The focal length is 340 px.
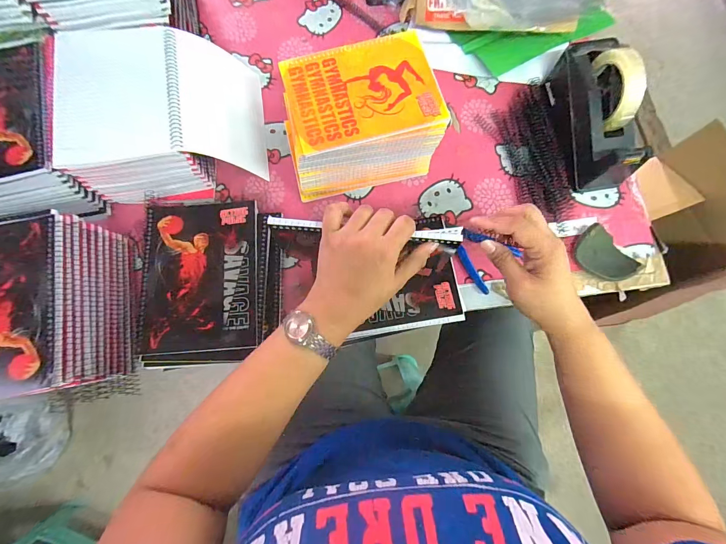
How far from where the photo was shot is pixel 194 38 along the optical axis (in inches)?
19.67

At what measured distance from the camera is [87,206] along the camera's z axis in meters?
0.514

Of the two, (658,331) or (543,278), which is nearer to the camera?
(543,278)

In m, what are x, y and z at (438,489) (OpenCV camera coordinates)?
(0.057, 0.165, 0.261)

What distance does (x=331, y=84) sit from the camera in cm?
46.5

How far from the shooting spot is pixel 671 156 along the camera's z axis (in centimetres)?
86.6

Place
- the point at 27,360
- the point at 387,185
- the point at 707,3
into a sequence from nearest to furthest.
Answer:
the point at 27,360
the point at 387,185
the point at 707,3

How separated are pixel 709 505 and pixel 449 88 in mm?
614

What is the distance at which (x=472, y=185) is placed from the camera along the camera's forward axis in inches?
21.89

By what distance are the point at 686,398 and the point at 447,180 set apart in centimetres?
130.4

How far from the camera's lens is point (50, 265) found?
1.272 feet

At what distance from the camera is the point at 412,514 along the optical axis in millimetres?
241

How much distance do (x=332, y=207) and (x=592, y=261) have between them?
0.412 metres

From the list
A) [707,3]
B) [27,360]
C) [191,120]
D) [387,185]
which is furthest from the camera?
[707,3]

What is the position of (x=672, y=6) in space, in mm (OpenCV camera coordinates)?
(1371, -1176, 1528)

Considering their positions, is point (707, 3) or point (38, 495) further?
point (707, 3)

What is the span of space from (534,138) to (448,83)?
0.173 m

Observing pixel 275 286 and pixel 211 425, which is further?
pixel 275 286

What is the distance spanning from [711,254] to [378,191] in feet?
2.758

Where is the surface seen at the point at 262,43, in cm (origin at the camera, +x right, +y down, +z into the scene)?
(-17.6, -40.0, 60.4)

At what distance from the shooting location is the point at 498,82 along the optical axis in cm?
59.3

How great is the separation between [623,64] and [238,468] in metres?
0.655

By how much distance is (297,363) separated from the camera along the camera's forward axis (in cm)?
32.2
